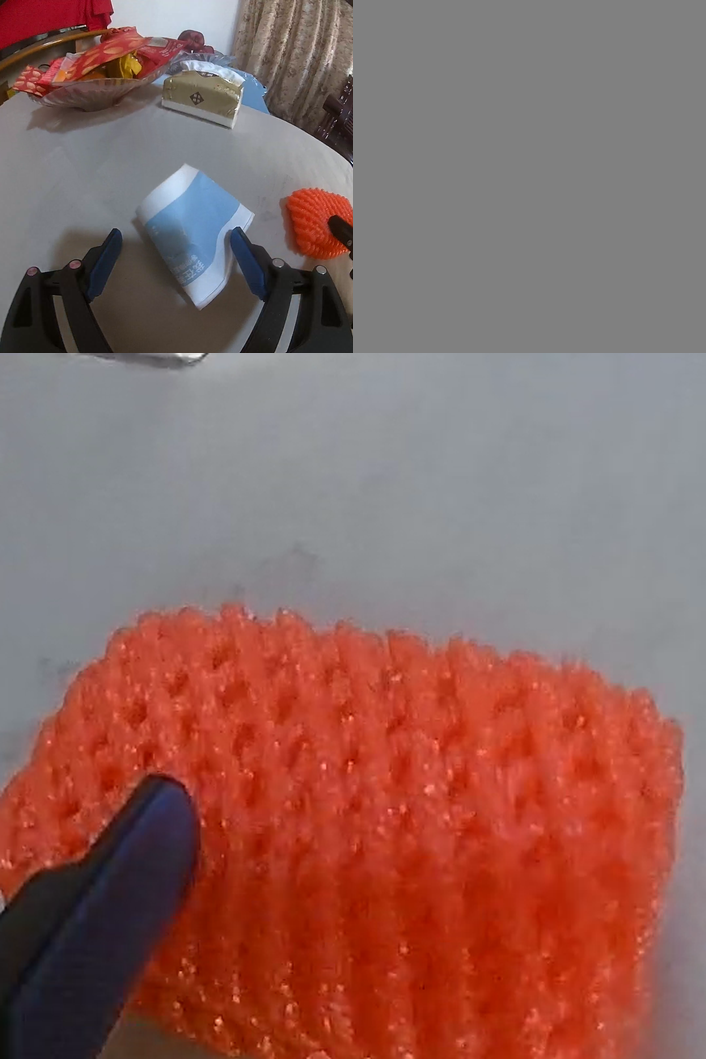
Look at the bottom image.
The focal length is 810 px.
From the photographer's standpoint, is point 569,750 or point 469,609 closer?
point 569,750

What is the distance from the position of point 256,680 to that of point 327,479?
0.094 meters

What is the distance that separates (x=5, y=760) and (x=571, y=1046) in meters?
0.134

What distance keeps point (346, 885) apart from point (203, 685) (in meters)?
0.040

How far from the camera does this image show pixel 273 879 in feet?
0.356

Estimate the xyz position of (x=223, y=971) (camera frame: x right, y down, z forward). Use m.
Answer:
(-0.019, 0.038, 0.109)

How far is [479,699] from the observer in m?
0.112

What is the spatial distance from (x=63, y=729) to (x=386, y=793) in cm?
6.0

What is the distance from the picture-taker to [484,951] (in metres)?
0.097

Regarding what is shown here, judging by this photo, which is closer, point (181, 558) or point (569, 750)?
point (569, 750)

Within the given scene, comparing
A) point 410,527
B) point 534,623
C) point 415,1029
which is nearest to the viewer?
point 415,1029

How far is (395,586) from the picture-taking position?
0.175m

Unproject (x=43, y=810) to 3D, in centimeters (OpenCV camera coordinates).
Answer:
(-5.0, 1.8, 12.3)

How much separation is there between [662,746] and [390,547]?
9.3 cm

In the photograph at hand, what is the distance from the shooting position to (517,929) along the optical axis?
0.317ft

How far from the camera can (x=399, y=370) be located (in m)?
0.223

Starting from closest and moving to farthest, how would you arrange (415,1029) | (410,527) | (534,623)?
(415,1029), (534,623), (410,527)

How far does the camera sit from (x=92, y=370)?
261 mm

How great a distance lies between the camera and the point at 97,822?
119mm

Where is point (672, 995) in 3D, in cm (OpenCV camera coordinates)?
(4.8, 4.8, 11.6)

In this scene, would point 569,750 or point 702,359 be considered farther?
point 702,359

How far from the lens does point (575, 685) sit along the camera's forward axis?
0.112 meters

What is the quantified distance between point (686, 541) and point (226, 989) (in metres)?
0.133
